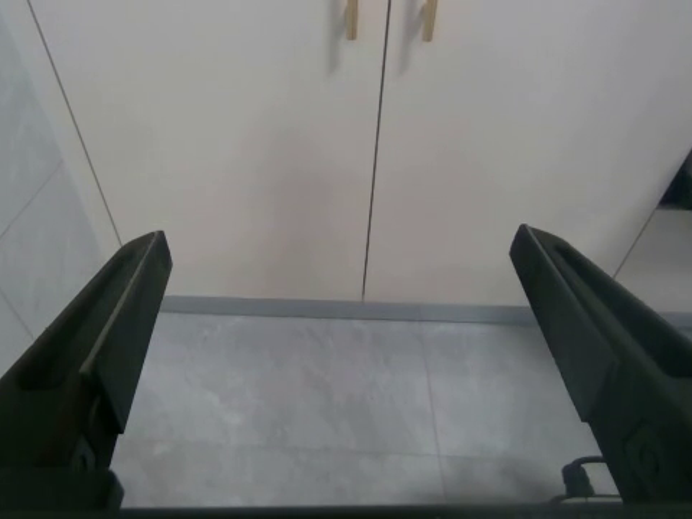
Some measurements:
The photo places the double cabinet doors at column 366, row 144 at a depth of 0.635 metres.
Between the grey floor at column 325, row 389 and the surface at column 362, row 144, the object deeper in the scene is the grey floor at column 325, row 389.
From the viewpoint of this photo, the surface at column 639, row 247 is 0.760 metres away.
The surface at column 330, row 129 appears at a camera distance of 0.619 metres.
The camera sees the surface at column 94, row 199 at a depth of 0.695 metres.
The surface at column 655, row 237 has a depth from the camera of 0.747 metres.
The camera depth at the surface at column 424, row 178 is 0.672 metres.
